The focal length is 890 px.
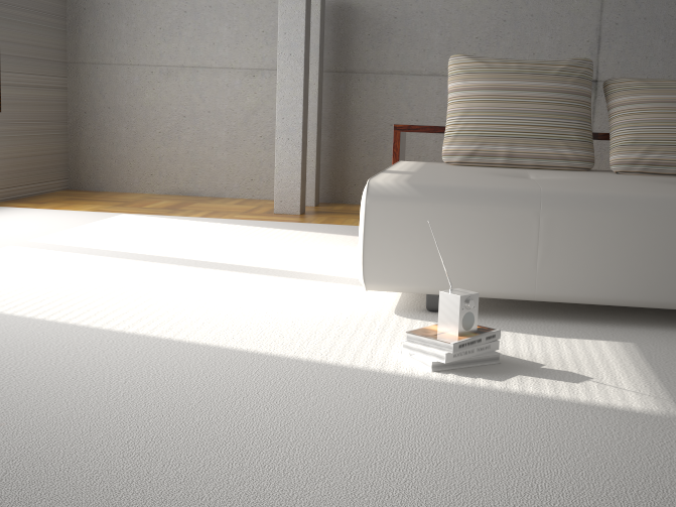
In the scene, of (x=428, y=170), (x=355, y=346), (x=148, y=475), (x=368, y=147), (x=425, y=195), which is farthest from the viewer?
(x=368, y=147)

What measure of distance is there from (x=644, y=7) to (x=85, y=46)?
182 inches

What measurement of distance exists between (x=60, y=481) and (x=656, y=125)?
3532 millimetres

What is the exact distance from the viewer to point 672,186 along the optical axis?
145 inches

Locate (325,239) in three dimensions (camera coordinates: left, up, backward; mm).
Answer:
(72, 87, -5429)

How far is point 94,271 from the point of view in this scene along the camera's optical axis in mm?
4178

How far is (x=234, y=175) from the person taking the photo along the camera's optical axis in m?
7.62

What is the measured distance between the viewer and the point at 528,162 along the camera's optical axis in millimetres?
4552

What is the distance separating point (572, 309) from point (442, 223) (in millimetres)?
724

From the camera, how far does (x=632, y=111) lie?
14.9ft

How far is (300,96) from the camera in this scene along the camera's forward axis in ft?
21.2

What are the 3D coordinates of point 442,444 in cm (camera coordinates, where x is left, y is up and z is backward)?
(-25, -46, -215)

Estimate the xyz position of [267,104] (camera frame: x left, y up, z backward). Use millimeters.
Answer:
(590, 1252, -7478)

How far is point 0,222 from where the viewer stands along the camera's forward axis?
5.70m

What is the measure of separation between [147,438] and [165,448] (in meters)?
0.08

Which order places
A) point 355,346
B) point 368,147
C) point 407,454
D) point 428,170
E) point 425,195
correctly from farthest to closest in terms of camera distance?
point 368,147 > point 428,170 > point 425,195 > point 355,346 > point 407,454

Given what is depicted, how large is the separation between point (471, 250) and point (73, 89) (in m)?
5.33

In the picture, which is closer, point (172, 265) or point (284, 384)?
point (284, 384)

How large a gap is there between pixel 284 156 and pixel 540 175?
8.99 feet

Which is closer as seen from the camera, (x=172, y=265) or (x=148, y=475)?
(x=148, y=475)

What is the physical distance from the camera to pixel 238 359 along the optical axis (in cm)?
282

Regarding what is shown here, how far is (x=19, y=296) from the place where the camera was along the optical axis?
11.8 ft

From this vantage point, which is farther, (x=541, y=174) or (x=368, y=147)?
(x=368, y=147)
